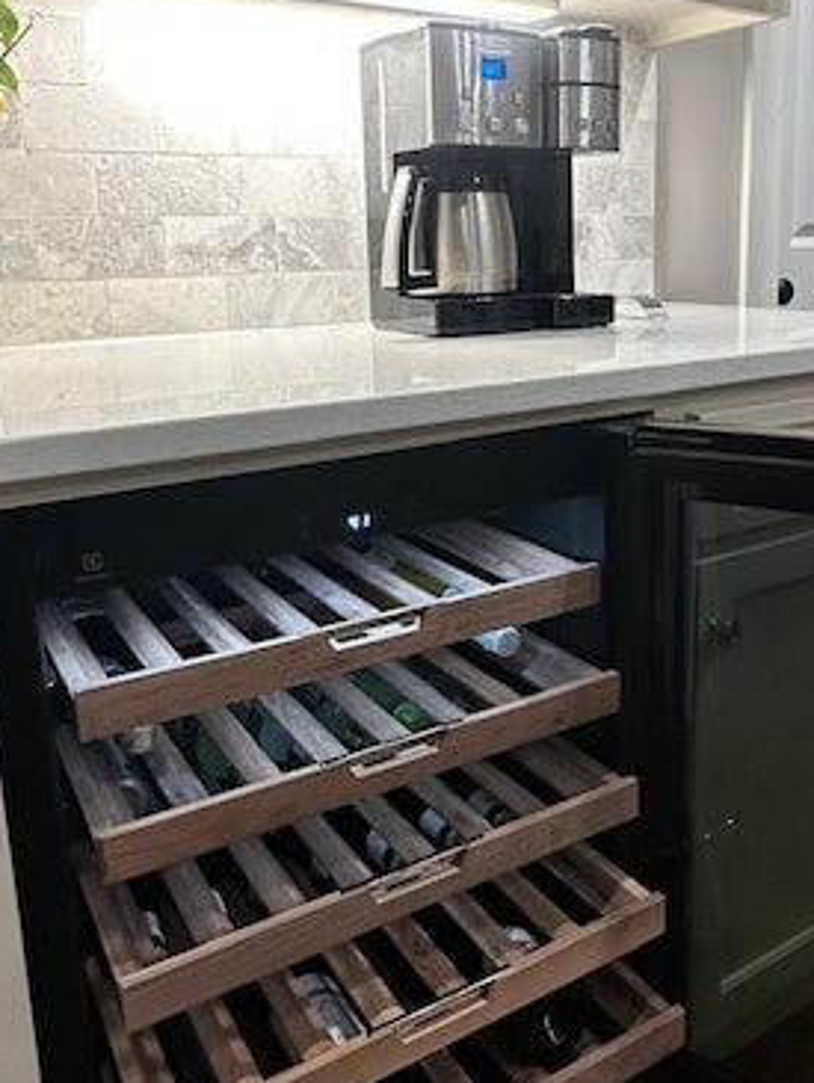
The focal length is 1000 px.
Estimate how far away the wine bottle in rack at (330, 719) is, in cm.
101.5
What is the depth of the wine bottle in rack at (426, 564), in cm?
105.4
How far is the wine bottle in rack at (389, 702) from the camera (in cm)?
104.7
